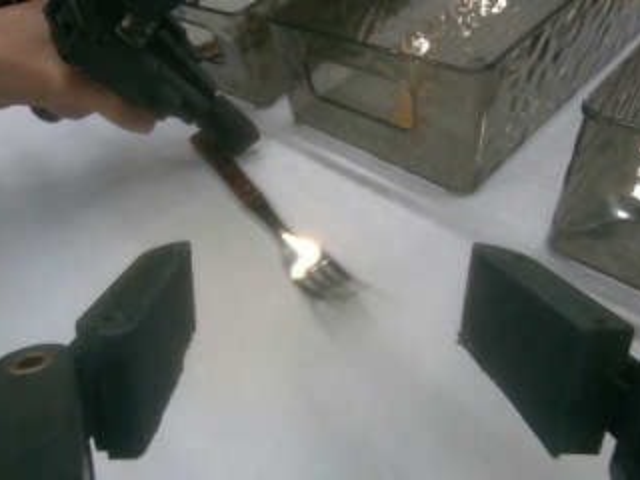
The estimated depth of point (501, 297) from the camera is 8.9 cm.
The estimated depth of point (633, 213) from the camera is 17.4 cm.
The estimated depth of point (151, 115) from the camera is 26.4 cm.
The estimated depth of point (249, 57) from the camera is 31.4 cm.
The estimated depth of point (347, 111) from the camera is 27.2 cm.
